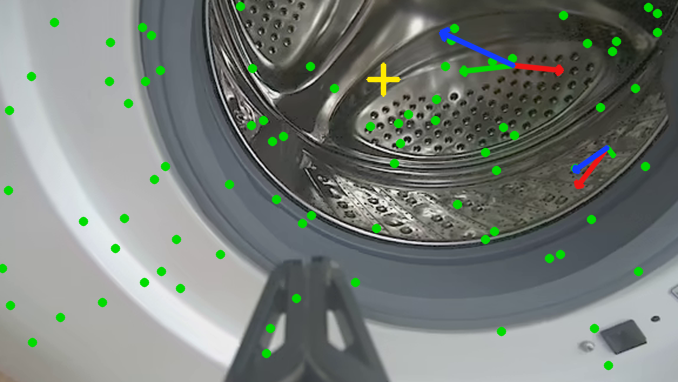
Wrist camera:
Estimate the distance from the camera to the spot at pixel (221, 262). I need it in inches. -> 15.8 in.
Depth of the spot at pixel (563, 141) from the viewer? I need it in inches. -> 28.6 in.
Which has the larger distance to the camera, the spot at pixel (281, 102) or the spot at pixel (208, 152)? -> The spot at pixel (281, 102).
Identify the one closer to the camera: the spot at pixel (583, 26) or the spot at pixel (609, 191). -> The spot at pixel (609, 191).
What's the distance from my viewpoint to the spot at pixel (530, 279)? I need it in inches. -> 15.1 in.
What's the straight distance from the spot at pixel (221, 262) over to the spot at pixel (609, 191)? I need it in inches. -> 10.5 in.
